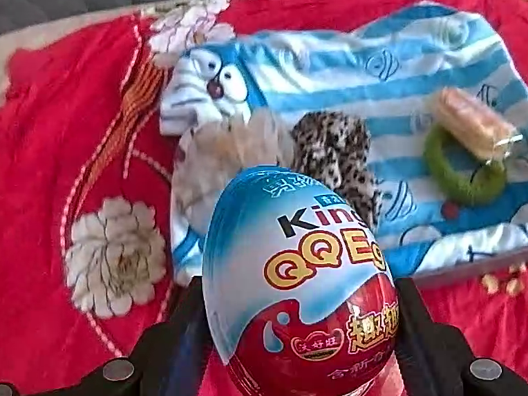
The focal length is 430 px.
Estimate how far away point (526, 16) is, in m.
0.47
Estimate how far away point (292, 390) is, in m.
0.09
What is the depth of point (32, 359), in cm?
24.8
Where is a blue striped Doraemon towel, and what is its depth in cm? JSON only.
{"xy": [380, 72], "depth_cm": 40.4}
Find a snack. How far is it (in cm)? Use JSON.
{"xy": [296, 278], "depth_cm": 9.1}
